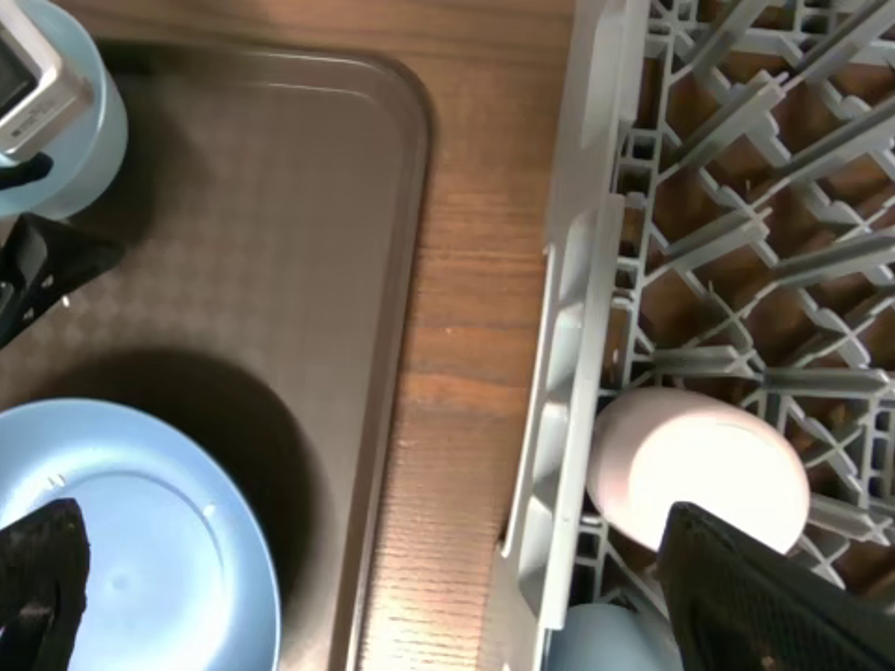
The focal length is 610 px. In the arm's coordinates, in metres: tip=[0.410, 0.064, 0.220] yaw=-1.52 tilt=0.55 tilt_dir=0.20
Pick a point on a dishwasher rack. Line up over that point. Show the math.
Dishwasher rack: at (838, 86)
Going straight down, the gripper lands at: (424, 448)
Error right in the picture ≈ 0.211 m
Error up in the picture ≈ 0.185 m
Picture right, in the arm's axes = (cos(yaw), sin(yaw)) = (cos(-1.52), sin(-1.52)) = (0.051, -0.999)
Picture up, in the arm's axes = (-sin(yaw), cos(yaw)) = (0.999, 0.051)
Move = error right · picture right + error up · picture up = 0.211 · (0.051, -0.999) + 0.185 · (0.999, 0.051) = (0.196, -0.201) m
Target = tip + move = (0.410, 0.064) + (0.196, -0.201) = (0.606, -0.137) m
Distance to move = √(0.196² + (-0.201)²) = 0.281 m
Lined up to begin with (within 0.02 m)? 0.281 ≥ 0.02, so no
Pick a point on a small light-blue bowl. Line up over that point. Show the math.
Small light-blue bowl: at (183, 597)
Going straight down, the gripper lands at: (424, 448)
Error right in the picture ≈ -0.128 m
Error up in the picture ≈ -0.080 m
Picture right, in the arm's axes = (cos(yaw), sin(yaw)) = (cos(-1.52), sin(-1.52)) = (0.051, -0.999)
Picture up, in the arm's axes = (-sin(yaw), cos(yaw)) = (0.999, 0.051)
Move = error right · picture right + error up · picture up = -0.128 · (0.051, -0.999) + (-0.080) · (0.999, 0.051) = (-0.086, 0.124) m
Target = tip + move = (0.410, 0.064) + (-0.086, 0.124) = (0.324, 0.188) m
Distance to move = √((-0.086)² + 0.124²) = 0.151 m
Lined up to begin with (within 0.02 m)? 0.151 ≥ 0.02, so no
